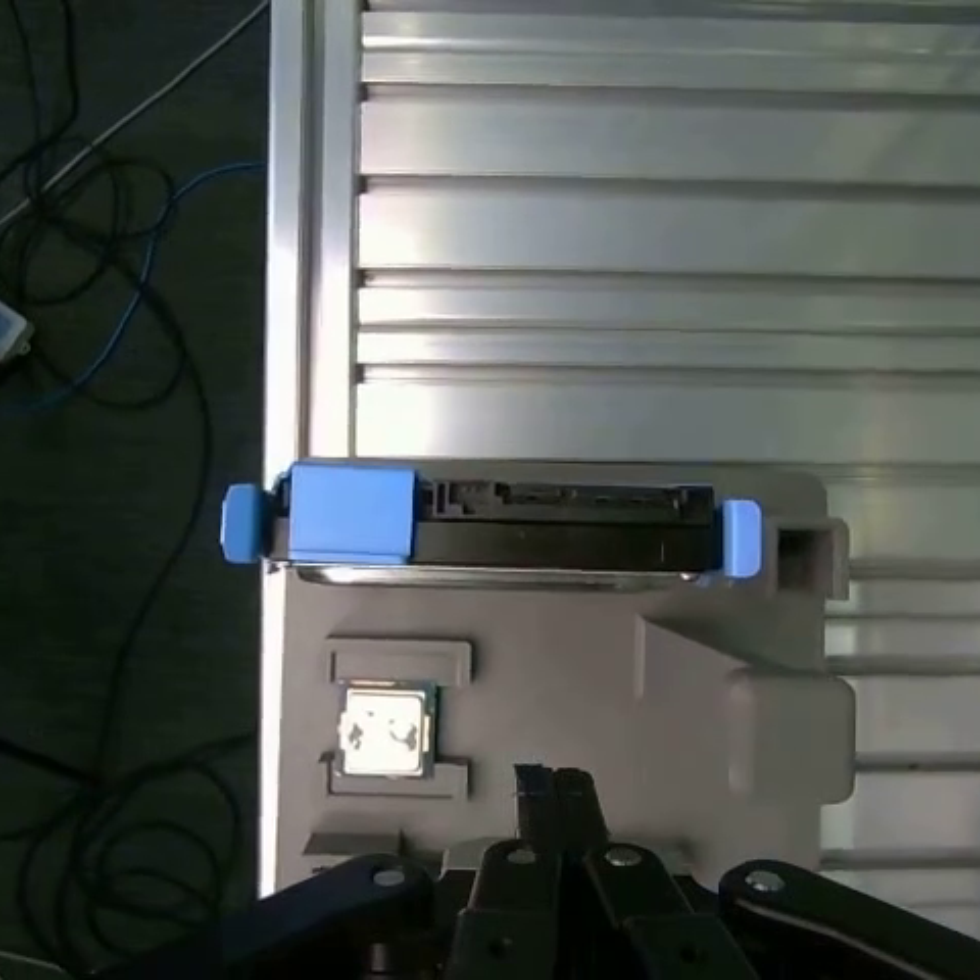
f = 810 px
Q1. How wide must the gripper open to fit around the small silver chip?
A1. 34 millimetres

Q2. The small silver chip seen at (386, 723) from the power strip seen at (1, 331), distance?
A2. 1060 millimetres

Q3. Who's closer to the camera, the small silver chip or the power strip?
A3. the small silver chip

